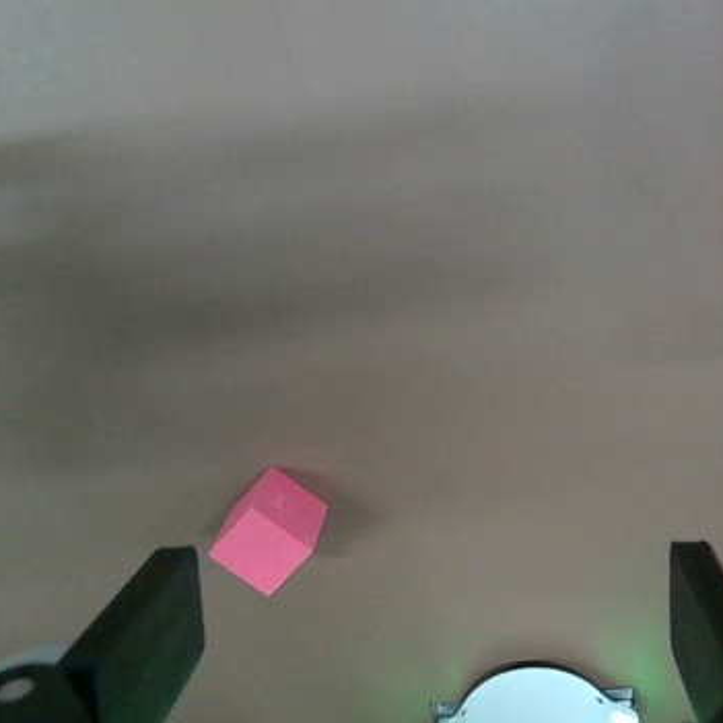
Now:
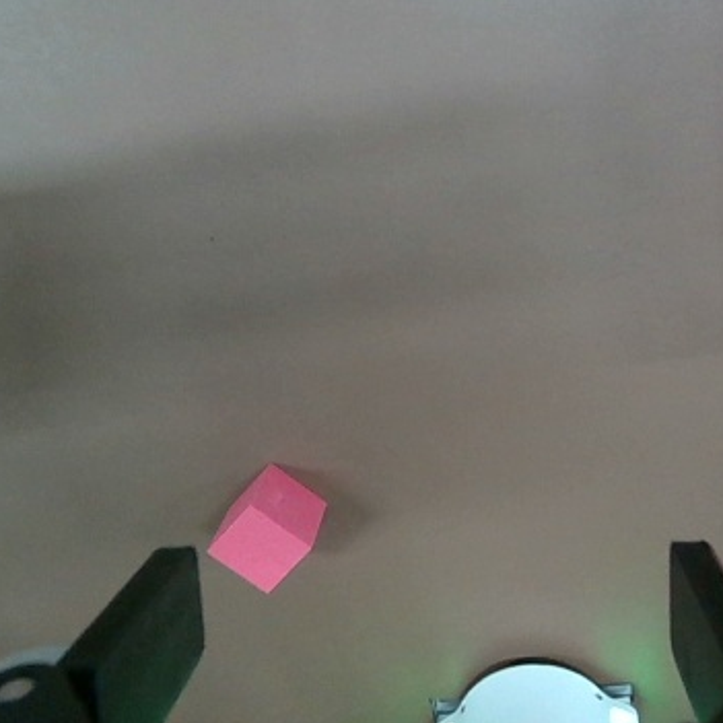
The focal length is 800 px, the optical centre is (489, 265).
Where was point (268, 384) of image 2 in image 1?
[270, 386]
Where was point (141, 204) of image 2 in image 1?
[142, 207]
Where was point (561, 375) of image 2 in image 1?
[562, 378]
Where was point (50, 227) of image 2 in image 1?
[52, 229]
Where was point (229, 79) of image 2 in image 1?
[231, 82]
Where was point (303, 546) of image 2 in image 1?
[304, 549]
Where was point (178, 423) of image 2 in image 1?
[179, 425]
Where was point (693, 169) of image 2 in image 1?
[694, 173]
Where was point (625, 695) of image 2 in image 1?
[626, 698]
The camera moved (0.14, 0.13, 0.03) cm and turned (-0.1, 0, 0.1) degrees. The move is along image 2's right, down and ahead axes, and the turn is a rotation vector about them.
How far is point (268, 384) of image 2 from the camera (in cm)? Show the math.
Same point in image 1: (270, 386)
Lens distortion: small
Corrected for the turn = (270, 386) rotated by (0.1, 0, -0.1) degrees = (270, 385)
Disparity in x = 270 − 268 = 2 px, too small to triangulate
Depth ≈ 63.8 cm
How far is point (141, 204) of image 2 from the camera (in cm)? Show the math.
Same point in image 1: (142, 207)
Lens distortion: small
Corrected for the turn = (142, 207) rotated by (0.1, 0, -0.1) degrees = (142, 206)
Disparity in y = 206 − 204 = 2 px, too small to triangulate
Depth ≈ 59.2 cm
